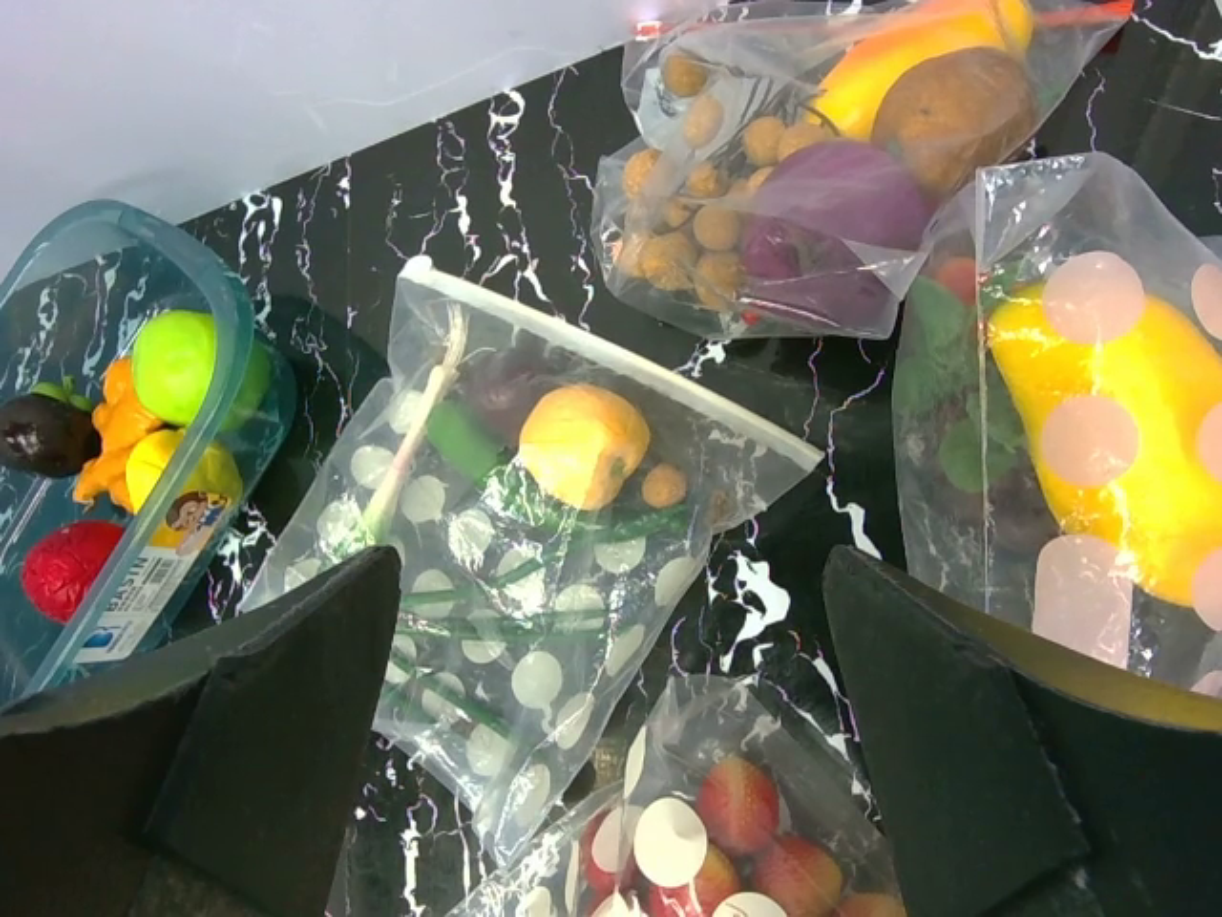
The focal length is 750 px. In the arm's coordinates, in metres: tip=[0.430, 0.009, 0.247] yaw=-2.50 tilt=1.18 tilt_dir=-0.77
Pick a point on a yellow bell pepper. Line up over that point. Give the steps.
Yellow bell pepper: at (940, 27)
Spot straight below the gripper: (792, 633)
Gap right in the picture ≈ 0.093 m
Gap up in the picture ≈ 0.244 m
Picture right, in the arm's axes = (cos(yaw), sin(yaw)) = (cos(-2.50), sin(-2.50)) = (-0.801, -0.598)
Picture up, in the arm's axes = (-sin(yaw), cos(yaw)) = (0.598, -0.801)
Move = gap right × picture right + gap up × picture up = 0.093 × (-0.801, -0.598) + 0.244 × (0.598, -0.801) = (0.071, -0.251) m
New position = tip + move = (0.430, 0.009) + (0.071, -0.251) = (0.501, -0.242) m
Length of the move = √(0.071² + (-0.251)²) = 0.261 m
Lined up to begin with (within 0.02 m)? 0.261 ≥ 0.02, so no
